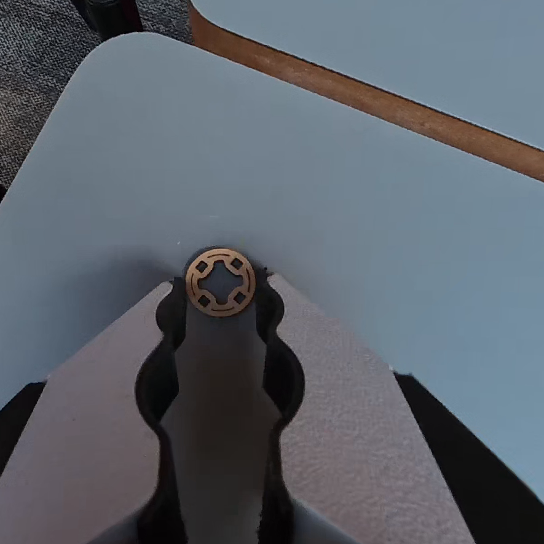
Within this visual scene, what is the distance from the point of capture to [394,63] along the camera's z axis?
0.614 feet

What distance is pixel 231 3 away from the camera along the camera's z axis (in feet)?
0.63

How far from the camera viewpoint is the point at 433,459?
7.8 cm

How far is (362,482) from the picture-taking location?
7.3 centimetres

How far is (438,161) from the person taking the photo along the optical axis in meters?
0.17

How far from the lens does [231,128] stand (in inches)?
6.72

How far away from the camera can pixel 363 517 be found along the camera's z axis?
6.8cm
